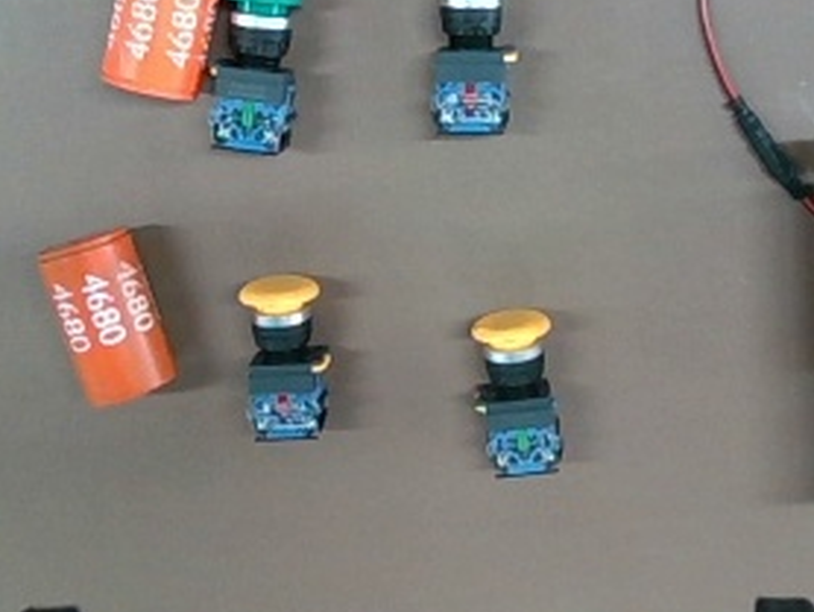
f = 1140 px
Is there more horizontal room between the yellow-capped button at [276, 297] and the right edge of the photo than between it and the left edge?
yes
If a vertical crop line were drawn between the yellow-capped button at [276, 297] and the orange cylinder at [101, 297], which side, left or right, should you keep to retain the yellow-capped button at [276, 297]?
right
